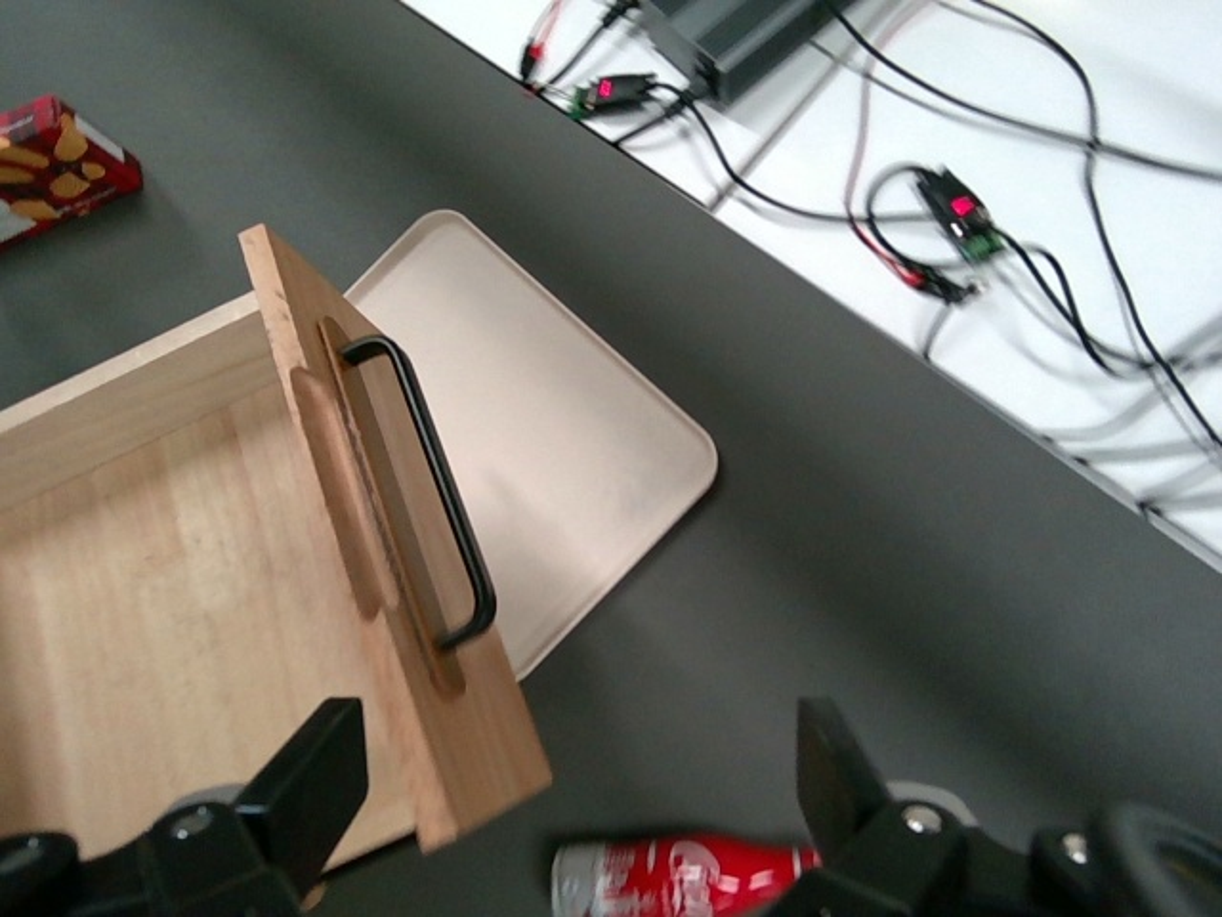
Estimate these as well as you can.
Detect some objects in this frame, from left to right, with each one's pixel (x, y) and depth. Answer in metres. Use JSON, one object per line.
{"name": "red snack box", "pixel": [56, 167], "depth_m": 0.739}
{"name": "wooden drawer", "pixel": [226, 526], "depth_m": 0.414}
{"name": "beige rectangular tray", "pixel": [568, 465], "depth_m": 0.627}
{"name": "red soda can", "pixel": [695, 875], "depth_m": 0.492}

